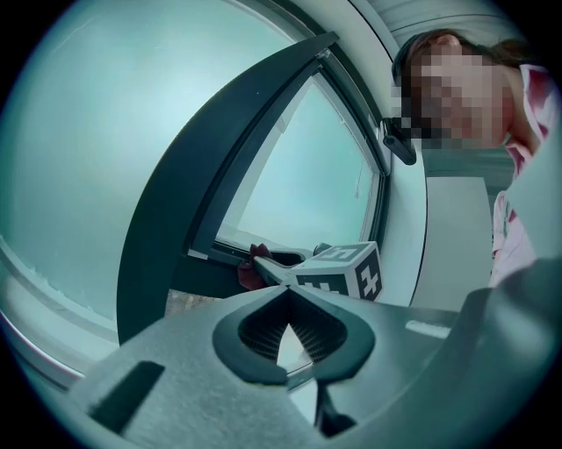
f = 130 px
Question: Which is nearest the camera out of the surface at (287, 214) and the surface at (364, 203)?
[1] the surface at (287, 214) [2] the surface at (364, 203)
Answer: 1

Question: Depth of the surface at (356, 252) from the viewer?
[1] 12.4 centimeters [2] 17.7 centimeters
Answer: 1

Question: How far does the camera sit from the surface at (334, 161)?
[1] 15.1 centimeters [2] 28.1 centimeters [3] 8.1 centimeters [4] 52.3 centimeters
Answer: 4

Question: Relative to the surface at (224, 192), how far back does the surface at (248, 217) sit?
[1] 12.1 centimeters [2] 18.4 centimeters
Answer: 1

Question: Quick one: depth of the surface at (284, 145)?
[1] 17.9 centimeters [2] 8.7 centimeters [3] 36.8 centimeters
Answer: 3

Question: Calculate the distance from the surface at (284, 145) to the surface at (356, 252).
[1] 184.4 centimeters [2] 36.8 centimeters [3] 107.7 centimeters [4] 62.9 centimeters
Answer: 2

